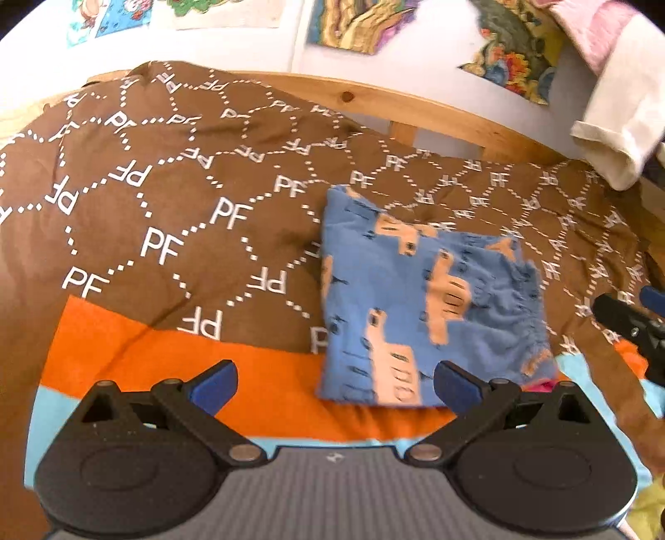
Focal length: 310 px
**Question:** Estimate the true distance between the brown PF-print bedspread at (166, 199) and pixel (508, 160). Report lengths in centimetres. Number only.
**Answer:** 58.7

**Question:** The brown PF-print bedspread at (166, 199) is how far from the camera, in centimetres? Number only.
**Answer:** 22.7

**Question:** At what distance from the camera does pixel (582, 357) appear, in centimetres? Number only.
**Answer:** 27.7

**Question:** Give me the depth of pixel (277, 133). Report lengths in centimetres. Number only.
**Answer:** 34.7

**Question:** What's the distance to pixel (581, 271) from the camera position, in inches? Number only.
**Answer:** 13.3

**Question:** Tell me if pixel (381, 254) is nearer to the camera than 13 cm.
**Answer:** no

